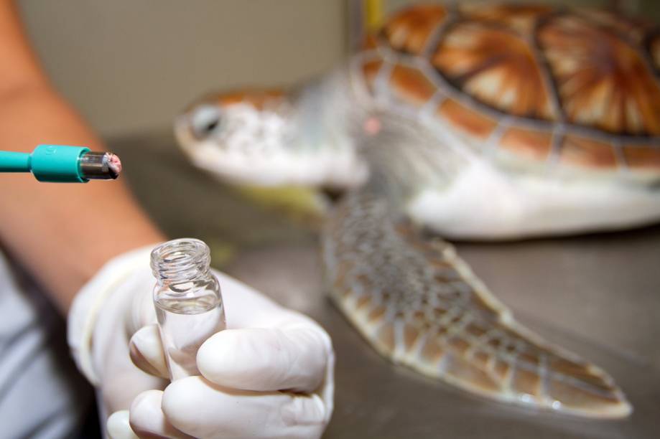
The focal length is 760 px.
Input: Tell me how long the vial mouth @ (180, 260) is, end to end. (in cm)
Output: 1.7 centimetres
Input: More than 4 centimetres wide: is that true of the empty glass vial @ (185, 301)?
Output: nope
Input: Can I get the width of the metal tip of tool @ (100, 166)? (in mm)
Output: 7 millimetres
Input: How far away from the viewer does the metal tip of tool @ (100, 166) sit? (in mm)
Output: 200 millimetres
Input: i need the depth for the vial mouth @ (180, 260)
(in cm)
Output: 21.4 centimetres
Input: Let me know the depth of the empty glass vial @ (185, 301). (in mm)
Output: 222 millimetres
